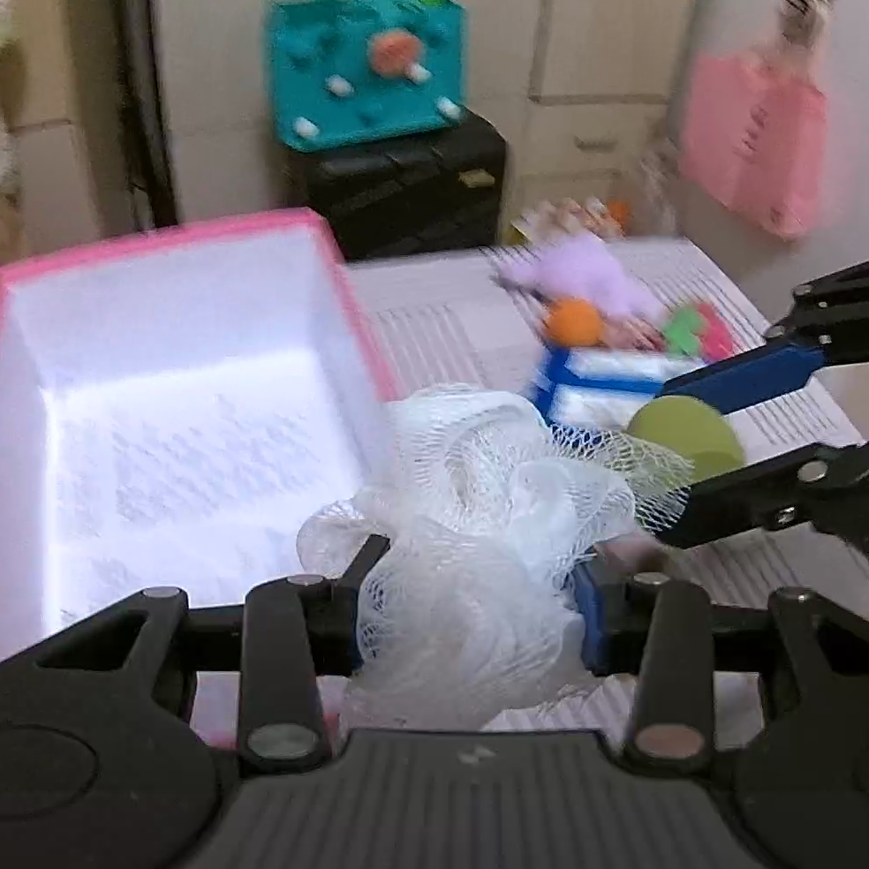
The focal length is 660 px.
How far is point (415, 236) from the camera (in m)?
1.051
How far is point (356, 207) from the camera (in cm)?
97.1
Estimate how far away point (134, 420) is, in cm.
38.2
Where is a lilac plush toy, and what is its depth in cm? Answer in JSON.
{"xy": [575, 264], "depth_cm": 50.0}
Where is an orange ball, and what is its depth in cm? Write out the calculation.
Location: (575, 323)
Edge pixels: (544, 323), (602, 323)
Apparent size = 602 - 544 = 58 px
Physical size: about 4.1 cm
Distance = focal length * physical size / apparent size = 660 * 4.1 / 58 = 46.7 cm
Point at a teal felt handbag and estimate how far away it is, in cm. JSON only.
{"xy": [368, 64], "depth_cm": 86.0}
